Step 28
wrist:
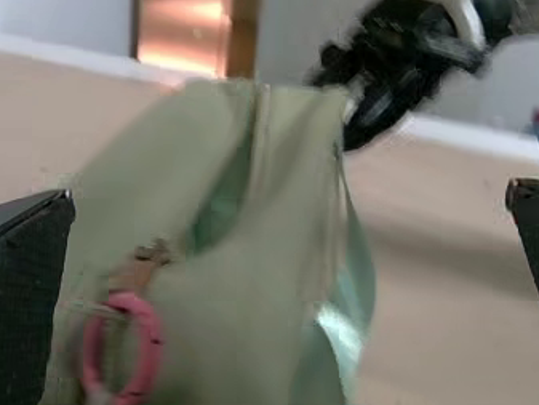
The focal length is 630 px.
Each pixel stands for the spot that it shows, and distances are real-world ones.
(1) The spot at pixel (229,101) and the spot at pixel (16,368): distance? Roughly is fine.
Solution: 20 cm or so.
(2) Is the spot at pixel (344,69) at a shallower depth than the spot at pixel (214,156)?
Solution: No
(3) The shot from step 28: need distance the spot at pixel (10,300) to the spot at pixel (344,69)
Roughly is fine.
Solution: Around 32 cm, point to point.
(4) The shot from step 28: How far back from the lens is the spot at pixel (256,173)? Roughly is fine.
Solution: 23 cm from the camera.
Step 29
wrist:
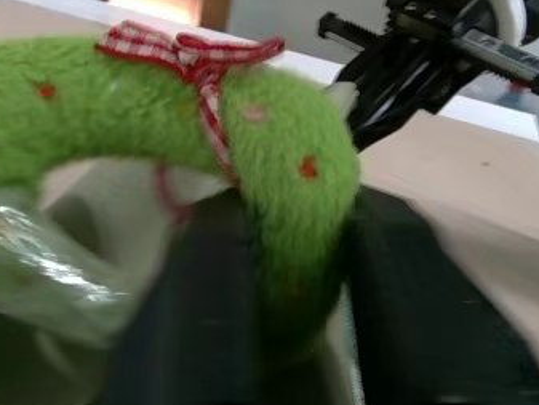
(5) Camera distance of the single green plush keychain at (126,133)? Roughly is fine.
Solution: Close to 9 cm.
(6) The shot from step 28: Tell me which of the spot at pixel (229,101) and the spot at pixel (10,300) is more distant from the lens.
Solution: The spot at pixel (229,101) is the farther one.
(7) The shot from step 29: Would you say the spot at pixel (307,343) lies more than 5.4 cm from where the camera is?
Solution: Yes
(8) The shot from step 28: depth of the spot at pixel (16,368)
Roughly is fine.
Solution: Its depth is about 8 cm.
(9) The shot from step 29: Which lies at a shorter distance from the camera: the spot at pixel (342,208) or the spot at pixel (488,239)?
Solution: The spot at pixel (342,208) is nearer.
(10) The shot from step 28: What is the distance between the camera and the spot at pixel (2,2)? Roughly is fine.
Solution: Depth: 91 cm.
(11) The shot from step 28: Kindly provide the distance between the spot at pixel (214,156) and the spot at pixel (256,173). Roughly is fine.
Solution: That's roughly 2 cm.
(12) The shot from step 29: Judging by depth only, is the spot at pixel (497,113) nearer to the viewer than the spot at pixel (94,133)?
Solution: No
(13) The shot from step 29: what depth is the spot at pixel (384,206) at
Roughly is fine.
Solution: It's 9 cm away.
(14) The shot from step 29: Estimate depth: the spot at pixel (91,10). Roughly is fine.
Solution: It's roughly 77 cm from the lens.
